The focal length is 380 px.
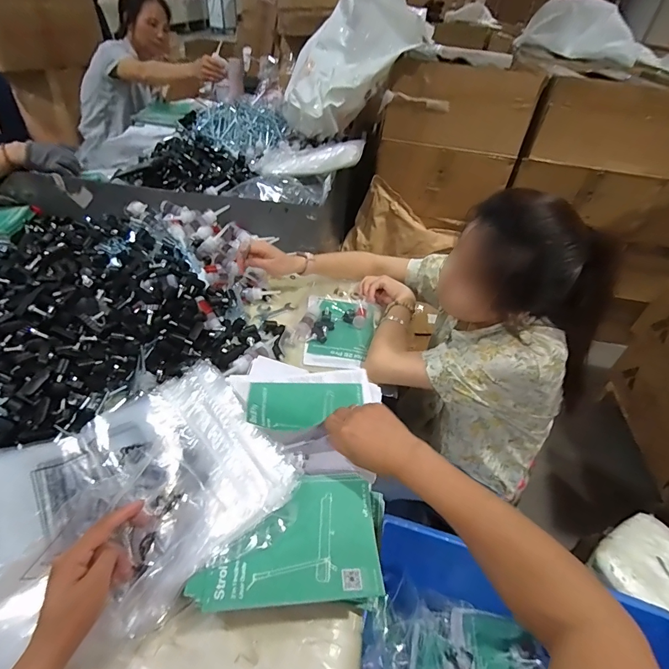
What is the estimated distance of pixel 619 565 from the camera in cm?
90.1

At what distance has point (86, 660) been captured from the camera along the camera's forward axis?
0.373 m

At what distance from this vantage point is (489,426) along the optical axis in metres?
0.800

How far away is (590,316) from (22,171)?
50.35 inches

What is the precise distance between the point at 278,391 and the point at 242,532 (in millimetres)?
213

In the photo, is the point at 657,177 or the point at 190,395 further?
the point at 657,177

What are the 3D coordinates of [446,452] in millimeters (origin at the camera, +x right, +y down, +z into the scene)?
(244, 257, 831)

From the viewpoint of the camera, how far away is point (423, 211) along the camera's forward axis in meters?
1.578

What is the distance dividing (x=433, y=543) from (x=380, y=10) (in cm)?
166.5

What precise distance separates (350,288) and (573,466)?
47.34 inches

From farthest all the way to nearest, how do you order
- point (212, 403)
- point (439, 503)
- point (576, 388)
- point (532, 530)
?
point (576, 388), point (212, 403), point (439, 503), point (532, 530)

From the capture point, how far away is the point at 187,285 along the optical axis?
71.2 cm

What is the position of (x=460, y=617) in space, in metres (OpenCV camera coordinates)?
(0.328, 0.739, 0.994)

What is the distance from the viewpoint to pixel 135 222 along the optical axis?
2.678ft

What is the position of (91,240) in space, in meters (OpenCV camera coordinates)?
(-0.486, -0.188, 0.762)

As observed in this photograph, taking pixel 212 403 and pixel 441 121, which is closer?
pixel 212 403

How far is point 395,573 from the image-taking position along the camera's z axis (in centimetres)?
93.8

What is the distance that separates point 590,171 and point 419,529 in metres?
1.419

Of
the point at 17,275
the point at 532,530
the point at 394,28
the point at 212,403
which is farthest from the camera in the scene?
the point at 394,28

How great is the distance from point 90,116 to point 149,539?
1.873 m

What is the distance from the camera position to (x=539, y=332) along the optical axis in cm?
64.9

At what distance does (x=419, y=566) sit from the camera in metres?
1.087

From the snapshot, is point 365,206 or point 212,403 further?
point 365,206
